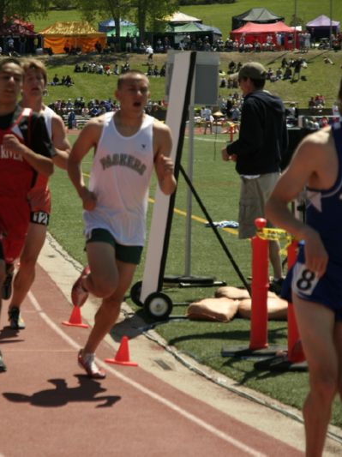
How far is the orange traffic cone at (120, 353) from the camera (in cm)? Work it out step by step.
Edge pixels: (106, 362), (135, 362)
Actual span ≈ 22.1 cm
Span in the image = 135 − 106 = 29 px
Focal length ≈ 1820 px
Depth = focal length × actual span / span in the image = 1820 × 22.1 / 29 = 1387.0 cm
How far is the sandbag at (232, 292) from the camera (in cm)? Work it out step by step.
Edge pixels: (215, 291), (250, 295)
Actual span ≈ 33.4 cm
Span in the image = √((250 − 215)² + (295 − 291)²) = 35 px
Depth = focal length × actual span / span in the image = 1820 × 33.4 / 35 = 1736.8 cm
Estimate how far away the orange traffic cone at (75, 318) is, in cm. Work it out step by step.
Edge pixels: (62, 324), (87, 324)
Actual span ≈ 22.4 cm
Span in the image = 87 − 62 = 25 px
Depth = focal length × actual span / span in the image = 1820 × 22.4 / 25 = 1630.7 cm
